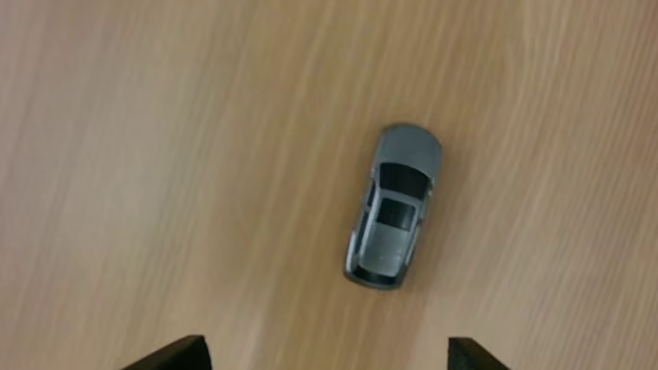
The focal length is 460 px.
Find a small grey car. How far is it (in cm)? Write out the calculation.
Pixel: (393, 206)
Edge pixels: (368, 286), (417, 126)
Size in the image = sqrt((417 - 368)^2 + (286 - 126)^2) = 167 px
Real size ≈ 6.8 cm
Depth = focal length * real size / size in the image = 460 * 6.8 / 167 = 18.7 cm
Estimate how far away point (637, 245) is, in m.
0.21
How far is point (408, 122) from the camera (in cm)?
19.7
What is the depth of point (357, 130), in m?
0.20
